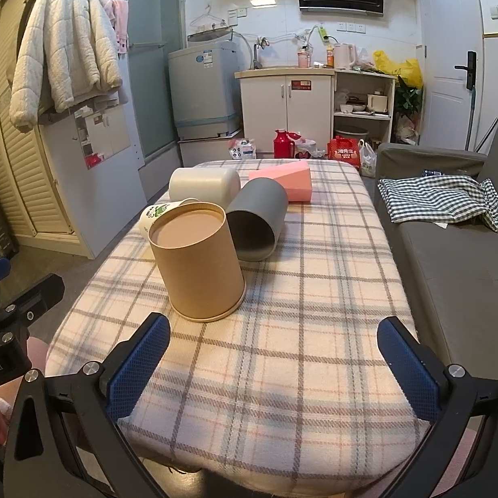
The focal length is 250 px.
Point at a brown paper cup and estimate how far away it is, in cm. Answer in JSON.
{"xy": [197, 260], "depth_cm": 19.5}
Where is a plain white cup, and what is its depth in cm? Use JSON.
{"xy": [205, 182], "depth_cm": 35.6}
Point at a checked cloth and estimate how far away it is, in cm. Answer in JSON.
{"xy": [444, 199], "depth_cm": 73.8}
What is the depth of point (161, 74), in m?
1.49
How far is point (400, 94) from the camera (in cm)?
155.5
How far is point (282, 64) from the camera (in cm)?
179.9
